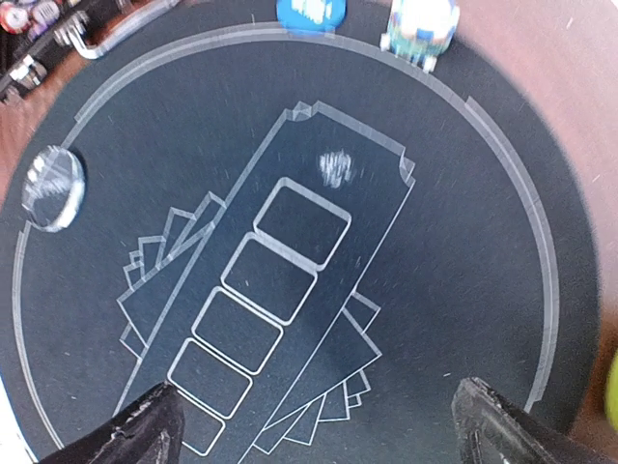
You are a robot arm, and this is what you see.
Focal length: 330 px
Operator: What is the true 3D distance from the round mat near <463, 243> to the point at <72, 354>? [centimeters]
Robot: 26.8
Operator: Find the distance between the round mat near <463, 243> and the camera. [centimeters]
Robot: 17.5
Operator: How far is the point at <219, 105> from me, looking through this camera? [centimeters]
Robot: 19.1
